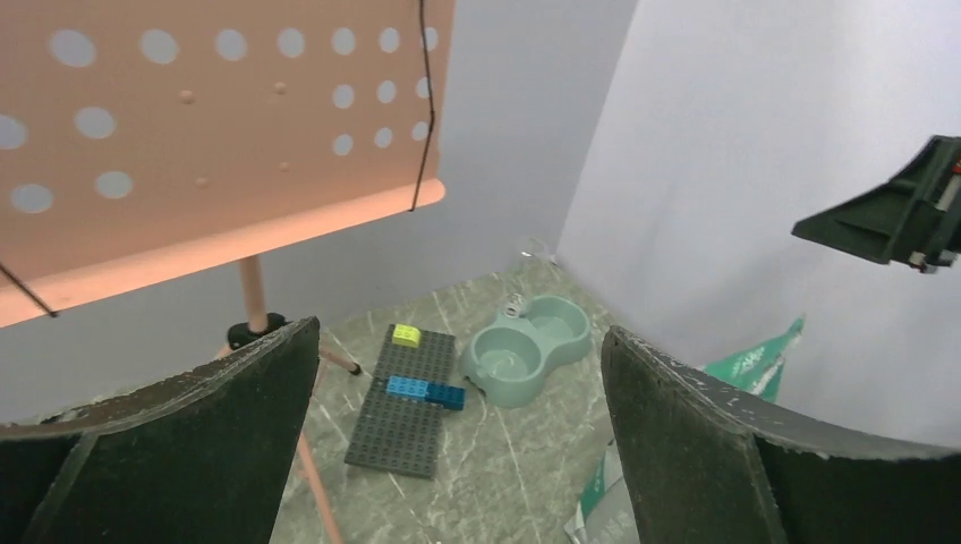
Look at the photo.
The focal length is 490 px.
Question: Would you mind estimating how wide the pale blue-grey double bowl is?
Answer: 15.5 cm

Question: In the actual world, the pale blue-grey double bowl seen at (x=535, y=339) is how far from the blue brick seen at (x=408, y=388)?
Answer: 25.6 cm

